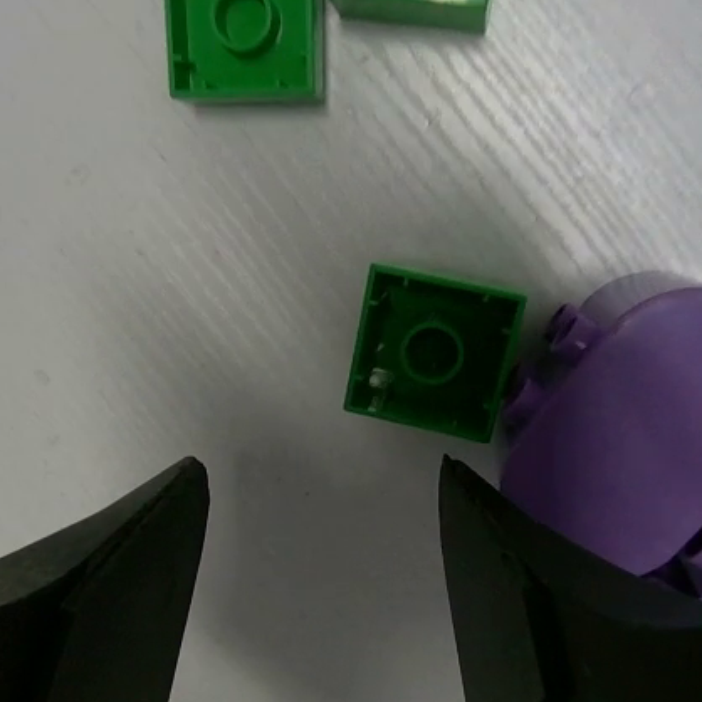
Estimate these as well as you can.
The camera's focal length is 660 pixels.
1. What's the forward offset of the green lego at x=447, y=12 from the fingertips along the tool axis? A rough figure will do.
around 0.06 m
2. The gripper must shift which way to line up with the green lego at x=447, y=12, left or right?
right
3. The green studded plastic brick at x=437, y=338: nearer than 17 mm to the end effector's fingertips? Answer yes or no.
no
